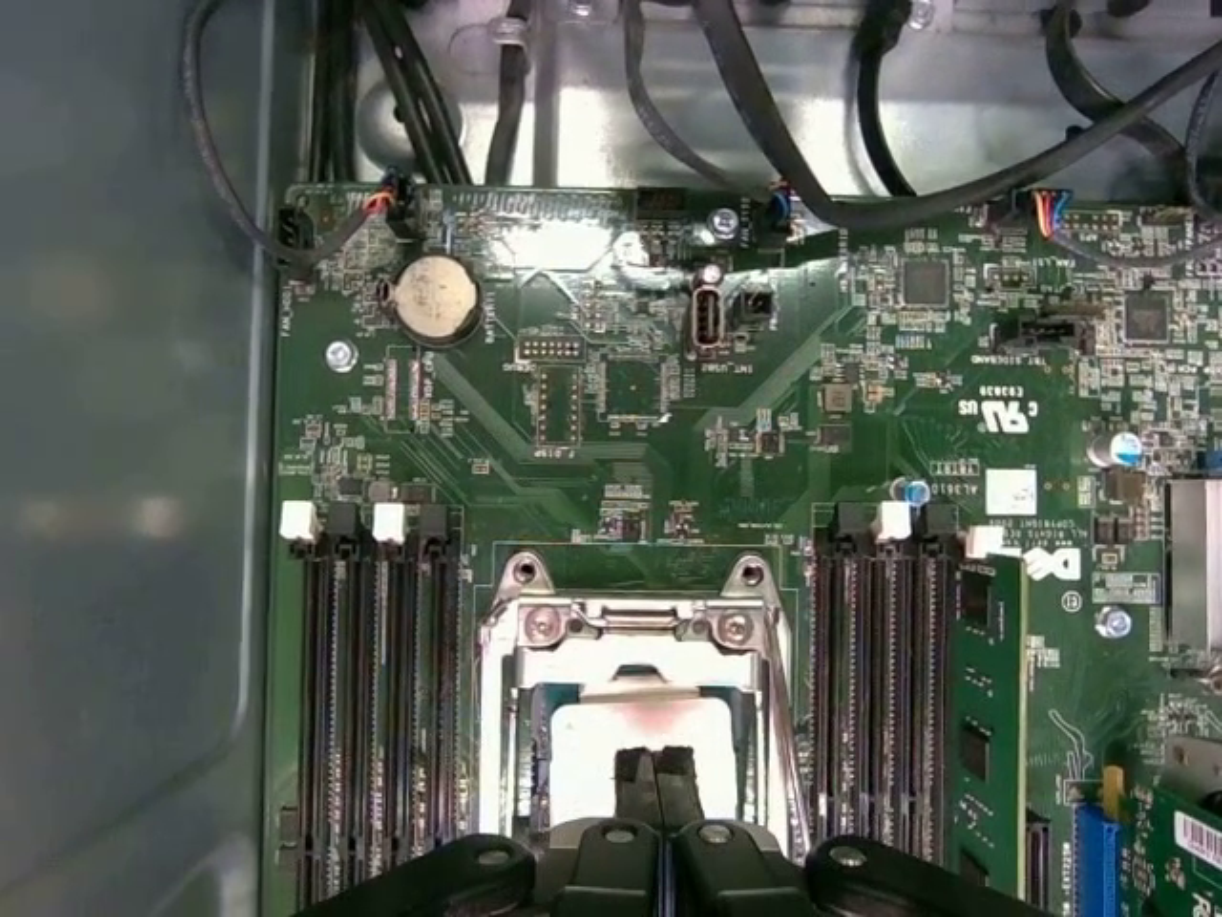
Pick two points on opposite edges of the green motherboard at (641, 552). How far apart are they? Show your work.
Real size ≈ 22.6 cm
Edge pixels: (273, 552), (1167, 552)
Size in the image = 1167 - 273 = 894 px
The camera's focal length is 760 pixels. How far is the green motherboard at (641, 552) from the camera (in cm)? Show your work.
Distance from the camera = focal length · real size / size in the image = 760 · 22.6 / 894 = 19.2 cm
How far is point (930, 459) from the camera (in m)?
0.19
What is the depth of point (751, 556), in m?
0.19
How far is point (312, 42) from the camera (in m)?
0.20
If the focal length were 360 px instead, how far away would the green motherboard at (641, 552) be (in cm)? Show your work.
Distance from the camera = focal length · real size / size in the image = 360 · 22.6 / 894 = 9.1 cm
